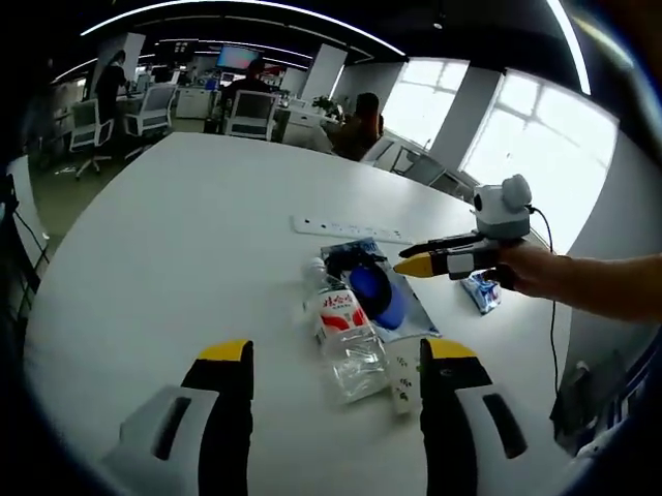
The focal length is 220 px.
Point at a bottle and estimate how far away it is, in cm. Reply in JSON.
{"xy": [353, 350], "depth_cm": 19.1}
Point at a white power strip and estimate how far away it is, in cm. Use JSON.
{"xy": [302, 224], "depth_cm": 40.4}
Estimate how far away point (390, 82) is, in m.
3.67
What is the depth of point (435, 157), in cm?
276.9
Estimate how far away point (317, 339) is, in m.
0.23
